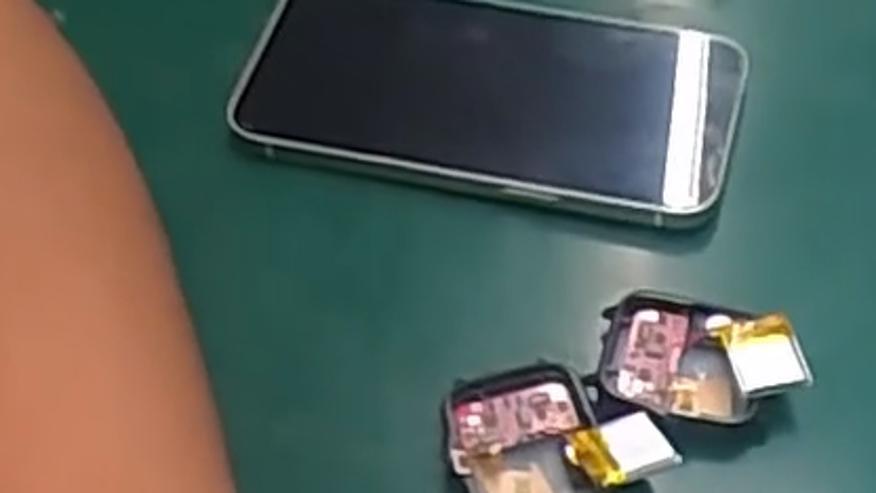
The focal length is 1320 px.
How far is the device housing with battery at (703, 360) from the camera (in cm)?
34.2
